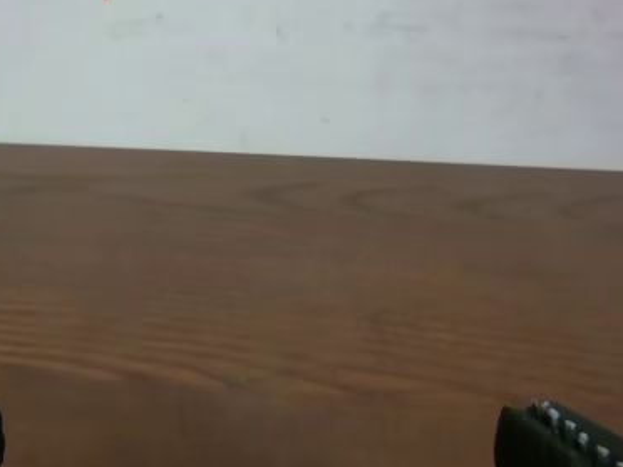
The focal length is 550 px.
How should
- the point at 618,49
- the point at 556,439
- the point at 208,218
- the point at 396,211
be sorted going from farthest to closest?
the point at 618,49, the point at 396,211, the point at 208,218, the point at 556,439

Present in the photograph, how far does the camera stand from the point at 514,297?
0.42 metres

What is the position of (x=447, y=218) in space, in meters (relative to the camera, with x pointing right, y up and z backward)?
(0.125, 0.014, -0.524)

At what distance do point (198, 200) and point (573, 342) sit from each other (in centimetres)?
33.5

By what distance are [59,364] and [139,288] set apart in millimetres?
88

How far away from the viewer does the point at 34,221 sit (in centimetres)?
46.9

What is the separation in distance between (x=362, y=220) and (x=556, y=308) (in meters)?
0.18

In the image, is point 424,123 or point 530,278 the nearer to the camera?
point 530,278

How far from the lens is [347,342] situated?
36.7 cm

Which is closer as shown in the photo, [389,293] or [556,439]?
[556,439]

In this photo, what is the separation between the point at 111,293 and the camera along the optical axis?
0.39m

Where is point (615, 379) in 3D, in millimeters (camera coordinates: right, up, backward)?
(188, -91, -358)

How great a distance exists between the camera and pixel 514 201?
56.0 cm

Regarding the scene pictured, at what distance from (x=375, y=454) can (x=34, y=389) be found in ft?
0.66

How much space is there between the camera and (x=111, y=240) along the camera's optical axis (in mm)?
453

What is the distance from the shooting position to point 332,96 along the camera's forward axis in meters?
0.60

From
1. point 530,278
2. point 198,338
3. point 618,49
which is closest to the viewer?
point 198,338

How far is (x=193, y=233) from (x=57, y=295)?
0.13m

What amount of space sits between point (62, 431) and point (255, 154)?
0.40 meters

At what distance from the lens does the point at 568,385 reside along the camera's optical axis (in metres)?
0.35

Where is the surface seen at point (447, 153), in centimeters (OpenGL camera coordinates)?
(15.1, 9.0, -63.3)

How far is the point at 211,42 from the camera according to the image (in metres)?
0.56

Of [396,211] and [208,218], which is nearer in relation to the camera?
[208,218]
